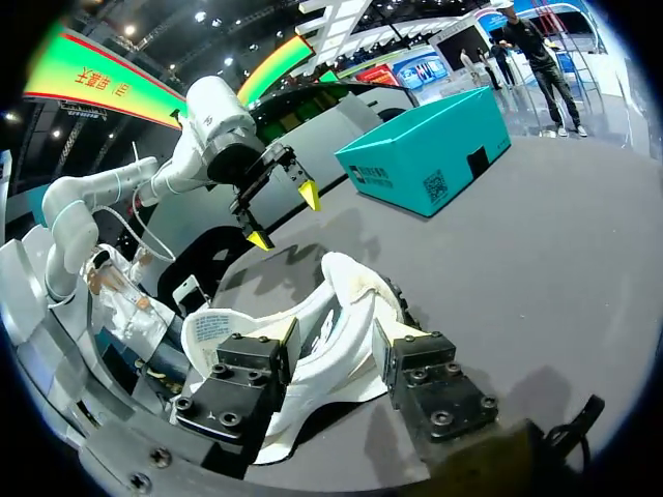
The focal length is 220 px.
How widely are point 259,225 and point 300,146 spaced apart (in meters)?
2.228

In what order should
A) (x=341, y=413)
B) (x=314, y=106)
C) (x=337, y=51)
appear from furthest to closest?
(x=337, y=51) > (x=314, y=106) > (x=341, y=413)

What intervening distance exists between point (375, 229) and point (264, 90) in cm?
662.4

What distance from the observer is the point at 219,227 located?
2406mm

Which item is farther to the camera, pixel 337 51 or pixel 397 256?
pixel 337 51

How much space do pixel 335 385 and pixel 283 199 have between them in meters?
2.450

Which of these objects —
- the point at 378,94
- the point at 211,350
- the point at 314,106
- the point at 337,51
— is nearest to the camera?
the point at 211,350

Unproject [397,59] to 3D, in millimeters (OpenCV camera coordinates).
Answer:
(2204, -6263, 5515)

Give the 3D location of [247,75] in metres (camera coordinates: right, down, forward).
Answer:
(-2.526, -4.770, 4.694)

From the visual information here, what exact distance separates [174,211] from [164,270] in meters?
0.828

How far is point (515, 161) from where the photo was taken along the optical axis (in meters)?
0.292

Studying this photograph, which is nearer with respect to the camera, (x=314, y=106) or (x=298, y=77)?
(x=314, y=106)

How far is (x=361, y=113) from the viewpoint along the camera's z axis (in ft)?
2.237

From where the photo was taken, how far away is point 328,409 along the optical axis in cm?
17.1

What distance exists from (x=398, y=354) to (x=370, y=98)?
9.349 feet

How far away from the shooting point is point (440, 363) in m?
0.069

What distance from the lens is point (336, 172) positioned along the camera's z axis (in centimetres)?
247.3

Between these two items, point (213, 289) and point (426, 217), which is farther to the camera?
point (213, 289)

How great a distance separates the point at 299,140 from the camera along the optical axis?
7.413 ft

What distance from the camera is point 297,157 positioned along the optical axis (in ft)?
7.606

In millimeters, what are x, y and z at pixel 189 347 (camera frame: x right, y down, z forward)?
(-108, 80, 122)

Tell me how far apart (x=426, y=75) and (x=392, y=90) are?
5.109 meters

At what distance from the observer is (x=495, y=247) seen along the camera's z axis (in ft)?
0.681
